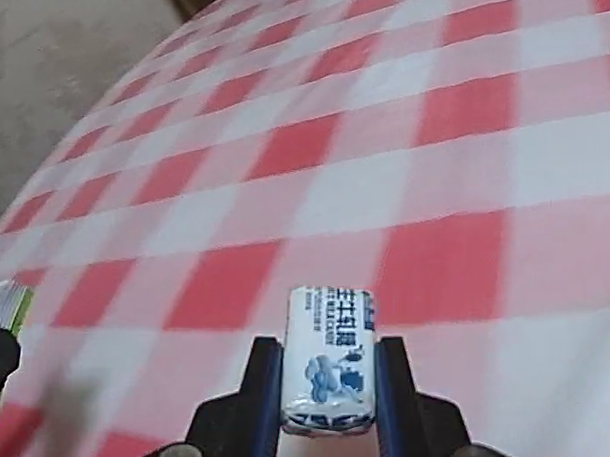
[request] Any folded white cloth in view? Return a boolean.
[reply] False
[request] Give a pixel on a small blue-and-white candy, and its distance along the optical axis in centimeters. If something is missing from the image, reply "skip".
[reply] (328, 360), 11.3 centimeters
